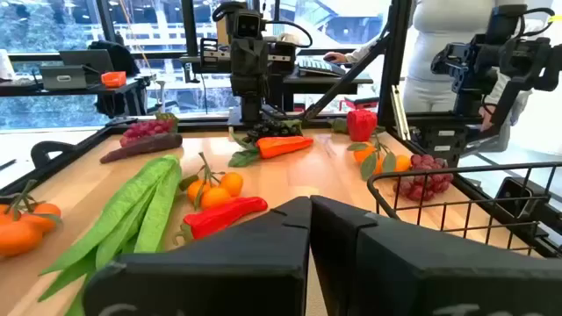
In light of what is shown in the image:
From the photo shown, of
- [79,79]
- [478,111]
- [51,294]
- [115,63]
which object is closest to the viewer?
[51,294]

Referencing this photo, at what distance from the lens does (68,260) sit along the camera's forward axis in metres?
0.250

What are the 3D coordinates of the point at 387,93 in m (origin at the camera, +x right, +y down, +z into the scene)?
(0.278, -0.181, 0.756)

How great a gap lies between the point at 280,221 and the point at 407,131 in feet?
2.412

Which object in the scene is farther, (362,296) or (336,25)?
(336,25)

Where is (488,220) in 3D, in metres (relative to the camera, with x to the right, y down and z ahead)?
(0.292, 0.085, 0.400)

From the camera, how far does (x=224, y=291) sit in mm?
42

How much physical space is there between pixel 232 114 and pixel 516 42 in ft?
2.157

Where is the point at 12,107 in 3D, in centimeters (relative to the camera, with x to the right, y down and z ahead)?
(-222.7, -44.2, 231.4)

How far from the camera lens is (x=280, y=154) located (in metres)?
0.617

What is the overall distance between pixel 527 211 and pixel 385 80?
47.5 cm

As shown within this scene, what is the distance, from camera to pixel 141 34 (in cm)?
227.0

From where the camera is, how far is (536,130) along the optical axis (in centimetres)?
219.8

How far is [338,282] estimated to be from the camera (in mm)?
77

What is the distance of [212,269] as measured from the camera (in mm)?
42

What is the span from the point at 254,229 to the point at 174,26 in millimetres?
2625

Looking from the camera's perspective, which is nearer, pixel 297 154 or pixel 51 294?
pixel 51 294

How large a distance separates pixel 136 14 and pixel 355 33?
1.741 meters

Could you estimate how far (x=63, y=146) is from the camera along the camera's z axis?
580mm

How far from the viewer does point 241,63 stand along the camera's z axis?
0.550m

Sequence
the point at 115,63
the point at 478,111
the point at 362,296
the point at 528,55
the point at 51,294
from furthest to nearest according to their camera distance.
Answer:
1. the point at 115,63
2. the point at 478,111
3. the point at 528,55
4. the point at 51,294
5. the point at 362,296

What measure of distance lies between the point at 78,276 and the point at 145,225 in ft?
0.255

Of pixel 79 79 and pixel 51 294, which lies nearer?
pixel 51 294
